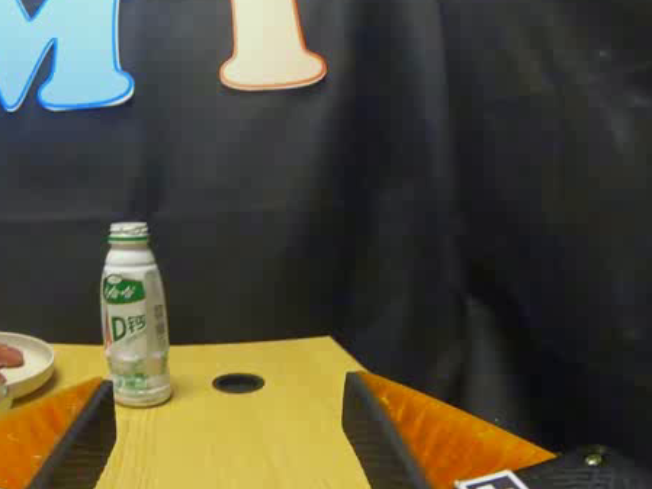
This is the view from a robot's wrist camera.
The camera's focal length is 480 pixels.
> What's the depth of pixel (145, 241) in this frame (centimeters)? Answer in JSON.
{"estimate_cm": 40.0}
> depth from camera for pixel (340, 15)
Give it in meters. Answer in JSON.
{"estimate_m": 0.688}
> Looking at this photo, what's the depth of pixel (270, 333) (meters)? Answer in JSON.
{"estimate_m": 0.684}
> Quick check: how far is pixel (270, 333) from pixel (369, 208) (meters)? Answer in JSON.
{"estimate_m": 0.258}
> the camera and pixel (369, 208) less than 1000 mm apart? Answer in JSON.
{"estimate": true}
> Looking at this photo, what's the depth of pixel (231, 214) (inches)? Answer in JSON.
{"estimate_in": 25.9}
